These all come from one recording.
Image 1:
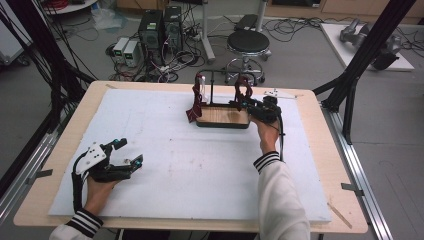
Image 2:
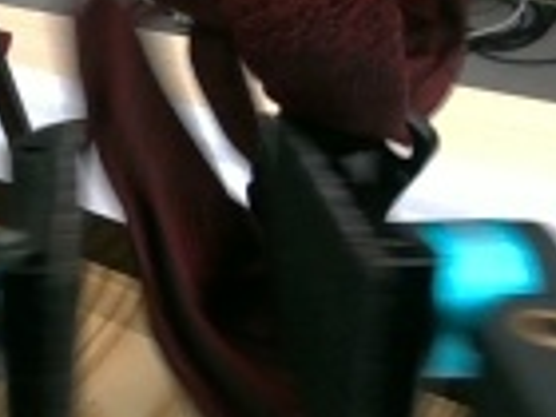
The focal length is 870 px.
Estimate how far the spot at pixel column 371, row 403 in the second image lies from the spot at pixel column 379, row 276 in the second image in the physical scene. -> About 13 mm.
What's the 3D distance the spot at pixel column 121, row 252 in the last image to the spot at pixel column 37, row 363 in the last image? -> About 163 mm.
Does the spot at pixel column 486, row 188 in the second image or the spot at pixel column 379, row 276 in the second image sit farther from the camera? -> The spot at pixel column 486, row 188 in the second image.
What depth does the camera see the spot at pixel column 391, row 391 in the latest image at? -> About 86 mm.
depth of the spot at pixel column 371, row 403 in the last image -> About 86 mm.
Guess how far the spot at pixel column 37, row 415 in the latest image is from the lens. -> About 80 mm.
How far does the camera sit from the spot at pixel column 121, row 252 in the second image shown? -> About 240 mm.
